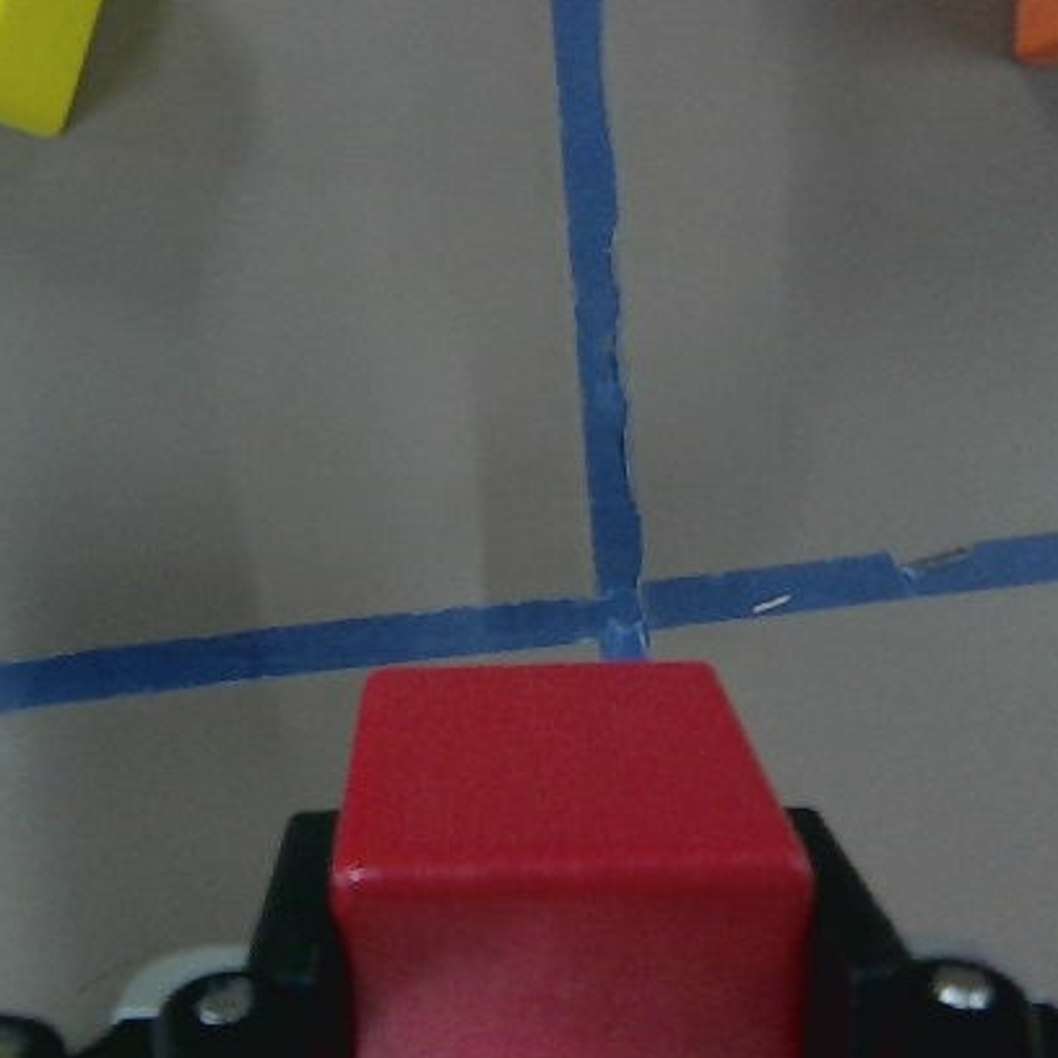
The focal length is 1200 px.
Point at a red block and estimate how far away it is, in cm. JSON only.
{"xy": [573, 882], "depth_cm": 12.7}
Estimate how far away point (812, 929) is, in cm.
12.7
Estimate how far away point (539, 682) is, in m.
0.160
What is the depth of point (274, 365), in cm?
20.8
